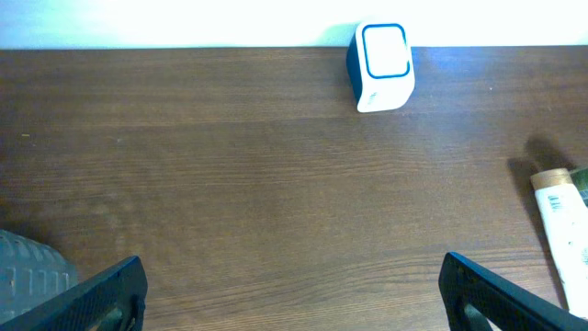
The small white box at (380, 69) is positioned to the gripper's right.
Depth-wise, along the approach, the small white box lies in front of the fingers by 40.7 cm.
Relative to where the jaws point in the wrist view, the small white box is 0.4 cm up.
